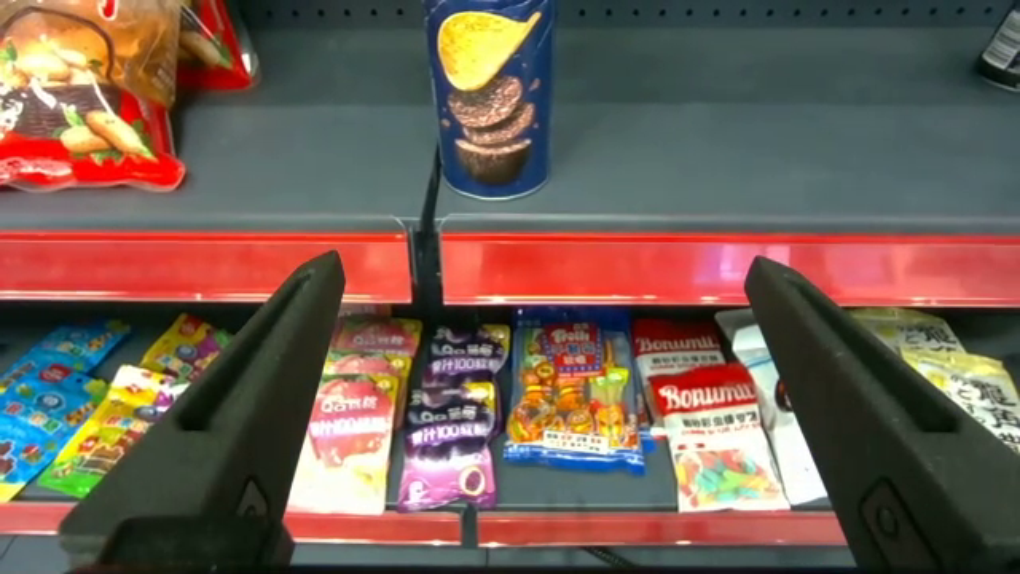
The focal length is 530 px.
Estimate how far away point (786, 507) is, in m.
0.587
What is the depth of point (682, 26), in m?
0.481
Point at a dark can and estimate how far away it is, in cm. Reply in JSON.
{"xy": [490, 34], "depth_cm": 23.3}
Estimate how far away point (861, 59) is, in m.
0.433
